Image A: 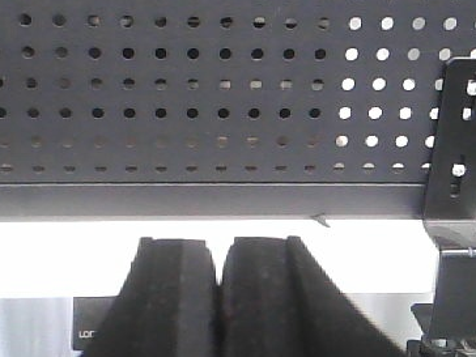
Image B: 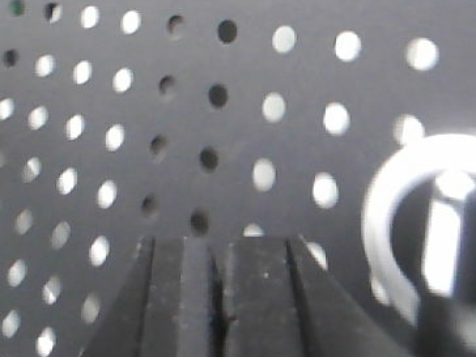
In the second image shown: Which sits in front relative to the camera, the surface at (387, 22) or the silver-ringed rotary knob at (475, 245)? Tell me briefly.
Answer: The silver-ringed rotary knob at (475, 245) is the nearer one.
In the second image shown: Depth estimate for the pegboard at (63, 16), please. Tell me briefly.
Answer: Approximately 0.191 m.
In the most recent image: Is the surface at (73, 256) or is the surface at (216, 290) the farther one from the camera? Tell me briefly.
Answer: I think the surface at (73, 256).
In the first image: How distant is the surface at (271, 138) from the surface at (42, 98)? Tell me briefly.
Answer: About 0.119 m apart.
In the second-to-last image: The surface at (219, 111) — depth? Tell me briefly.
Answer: 0.336 m from the camera.
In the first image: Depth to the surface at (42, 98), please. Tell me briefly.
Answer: It's about 0.322 m away.
